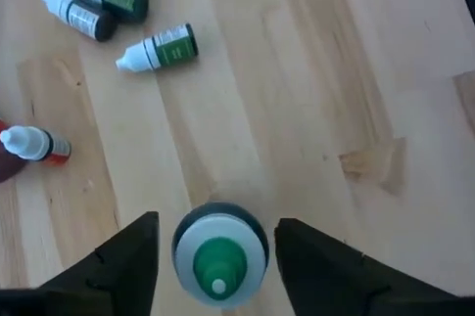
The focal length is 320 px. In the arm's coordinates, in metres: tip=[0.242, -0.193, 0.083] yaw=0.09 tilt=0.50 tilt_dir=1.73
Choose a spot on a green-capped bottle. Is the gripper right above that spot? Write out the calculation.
Green-capped bottle: at (217, 262)
Spot straight below the gripper: (220, 227)
Error right in the image ≈ -0.002 m
Error up in the image ≈ -0.009 m
Image right, in the arm's axes = (cos(yaw), sin(yaw)) = (cos(0.09), sin(0.09)) = (0.996, 0.090)
Image up, in the arm's axes = (-sin(yaw), cos(yaw)) = (-0.090, 0.996)
Move = error right * image right + error up * image up = -0.002 * (0.996, 0.090) + (-0.009) * (-0.090, 0.996) = (-0.001, -0.009) m
Target = tip + move = (0.242, -0.193) + (-0.001, -0.009) = (0.241, -0.202) m
Length of the move = sqrt((-0.001)^2 + (-0.009)^2) = 0.009 m
Lined up (within 0.02 m)? 0.009 < 0.02, so yes
